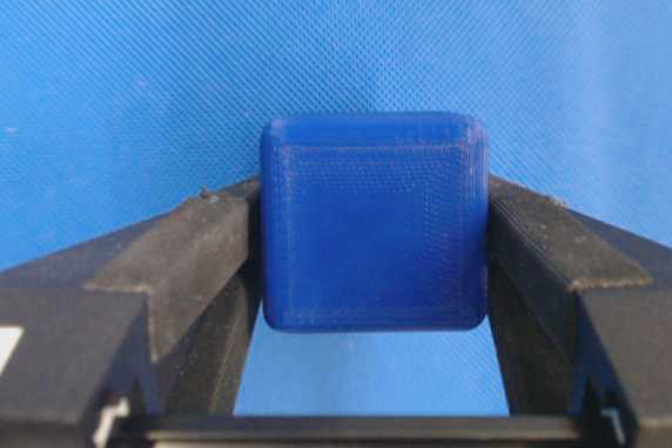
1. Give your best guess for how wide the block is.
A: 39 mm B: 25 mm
A: 39 mm
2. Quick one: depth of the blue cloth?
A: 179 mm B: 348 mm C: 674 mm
A: 179 mm
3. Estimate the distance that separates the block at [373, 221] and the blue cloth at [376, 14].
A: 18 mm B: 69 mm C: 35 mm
B: 69 mm
